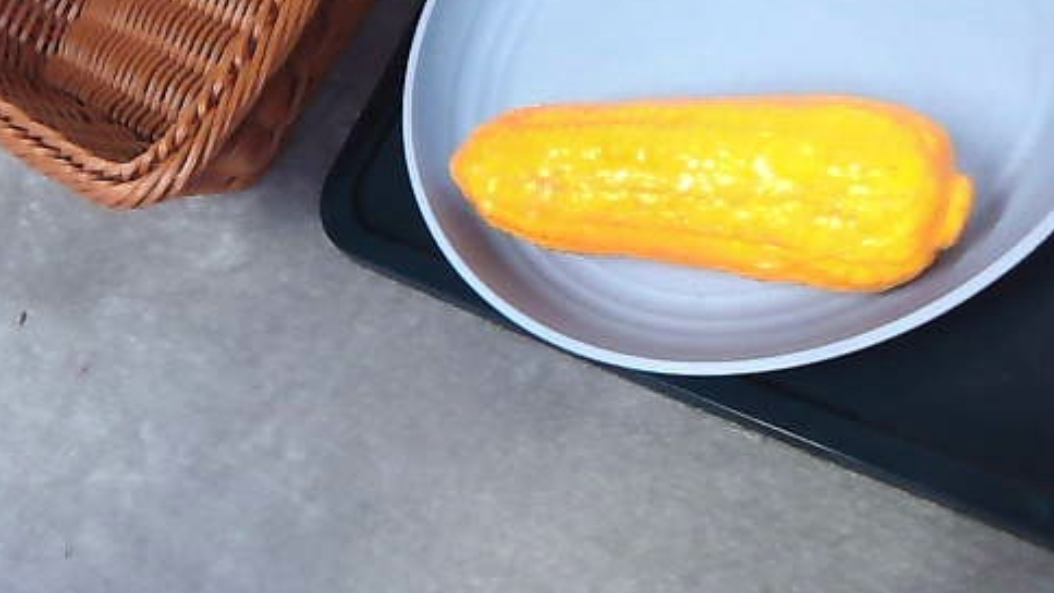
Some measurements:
1. Quick one: is the corn at pixel (715, 188) under 0.9 inches wide?
No
2. What's the biggest dimension of the corn at pixel (715, 188)? Report lengths in inches. No need to be exact.
5
3. I'd like to know which is nearer the camera: the basket at pixel (129, 29) or the corn at pixel (715, 188).
corn
4. Estimate how far the basket at pixel (129, 29) lies from the plate at pixel (693, 345) in the physical scene. Report lengths in inches. No need to be exact.
11
5. What's the z-distance of the tray at pixel (976, 454) from the camera? Report lengths in inches. No need to be exact.
9
